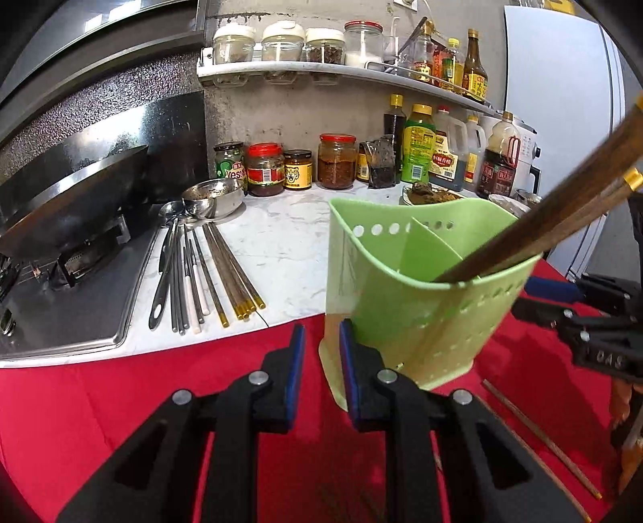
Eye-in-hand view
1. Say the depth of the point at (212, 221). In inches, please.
Looks like 16.6 inches.
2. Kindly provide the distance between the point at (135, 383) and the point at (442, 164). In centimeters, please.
Roughly 82.1 centimeters.
